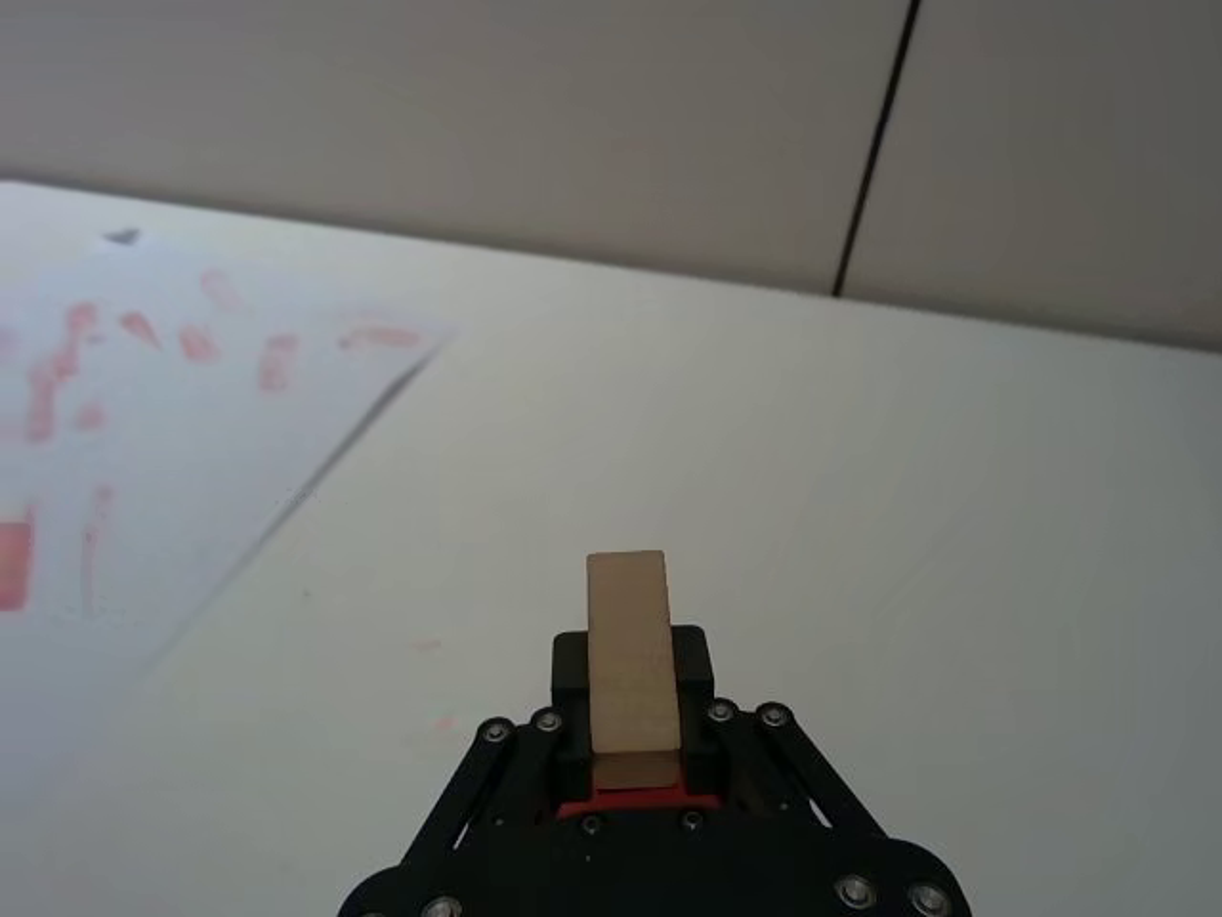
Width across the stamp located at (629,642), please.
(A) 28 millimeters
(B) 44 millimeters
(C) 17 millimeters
C

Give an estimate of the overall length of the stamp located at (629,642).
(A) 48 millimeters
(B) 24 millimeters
A

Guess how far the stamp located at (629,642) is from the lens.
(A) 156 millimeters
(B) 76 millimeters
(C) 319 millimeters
A

